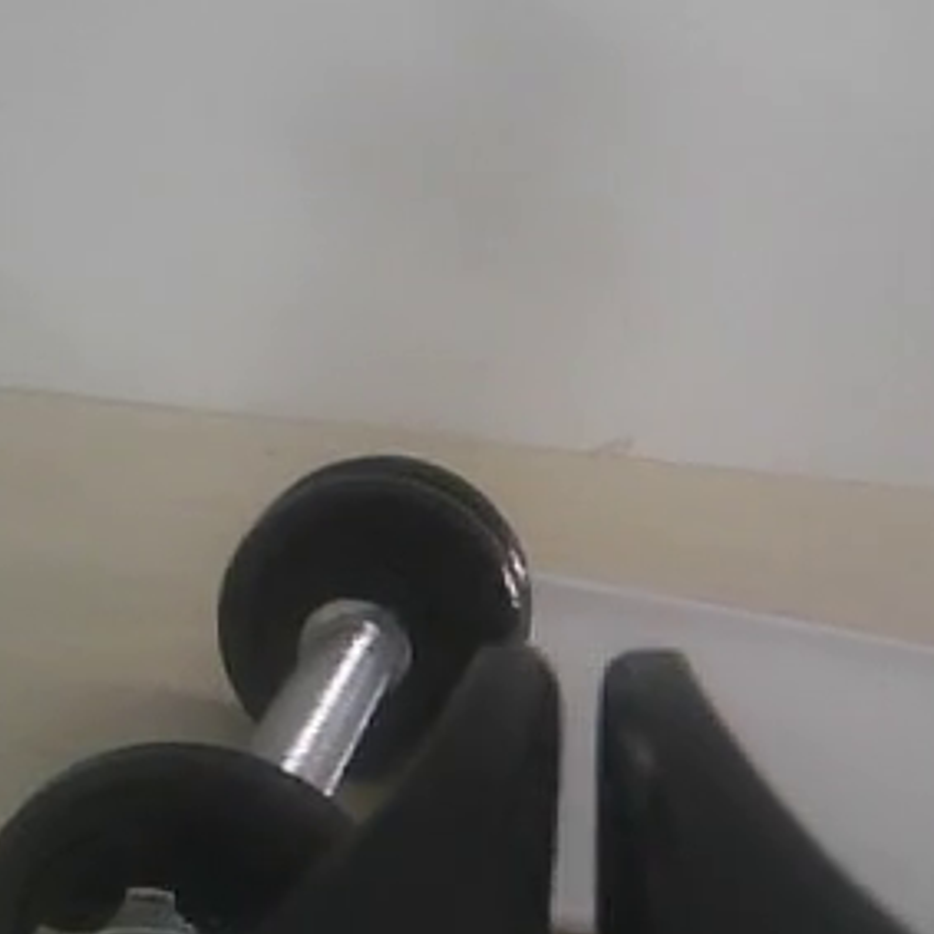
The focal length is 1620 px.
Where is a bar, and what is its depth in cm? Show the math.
Location: (328, 691)
Endpoints: (294, 666), (376, 715)
Size in the image = sqrt((376 - 294)^2 + (715 - 666)^2) = 96 px
Actual size ≈ 2.6 cm
Distance from the camera = focal length * actual size / size in the image = 1620 * 2.6 / 96 = 43.9 cm
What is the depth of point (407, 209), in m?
0.699
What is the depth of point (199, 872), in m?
0.328
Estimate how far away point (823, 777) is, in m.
0.567
